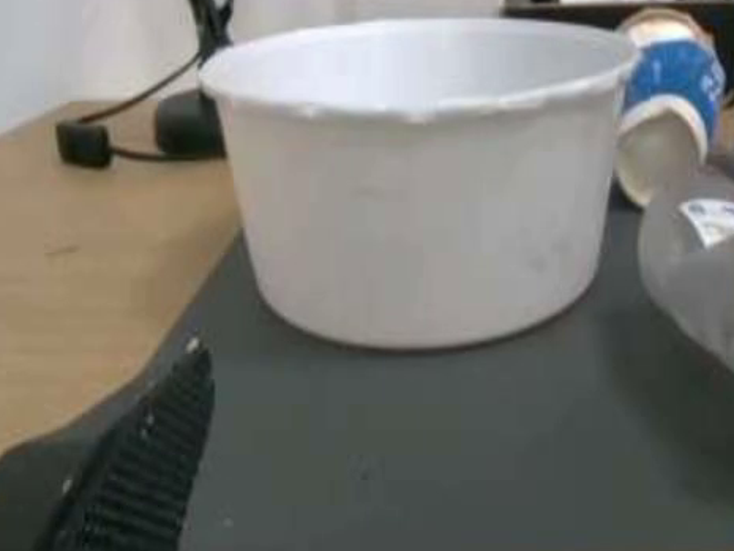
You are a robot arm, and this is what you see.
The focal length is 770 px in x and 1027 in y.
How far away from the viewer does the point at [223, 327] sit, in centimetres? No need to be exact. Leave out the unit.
38
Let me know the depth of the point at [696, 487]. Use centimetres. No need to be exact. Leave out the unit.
24
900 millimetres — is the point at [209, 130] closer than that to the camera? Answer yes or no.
yes
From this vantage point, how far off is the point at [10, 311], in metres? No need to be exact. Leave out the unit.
0.43
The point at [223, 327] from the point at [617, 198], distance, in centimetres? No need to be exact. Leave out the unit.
26
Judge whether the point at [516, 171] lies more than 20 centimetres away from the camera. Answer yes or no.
yes
